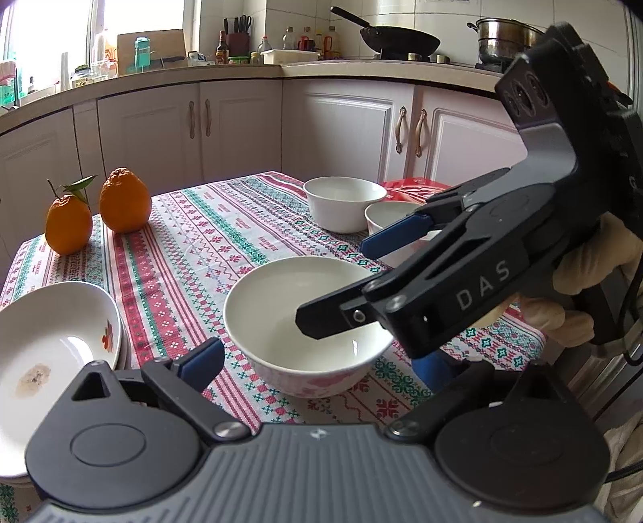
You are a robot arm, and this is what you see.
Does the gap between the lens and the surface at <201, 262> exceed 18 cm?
yep

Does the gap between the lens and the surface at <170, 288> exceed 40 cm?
nope

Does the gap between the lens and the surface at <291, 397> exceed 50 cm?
nope

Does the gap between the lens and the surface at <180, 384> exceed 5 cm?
yep

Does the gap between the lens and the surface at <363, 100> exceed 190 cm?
nope

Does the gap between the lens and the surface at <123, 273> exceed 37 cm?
nope

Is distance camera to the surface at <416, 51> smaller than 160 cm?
yep

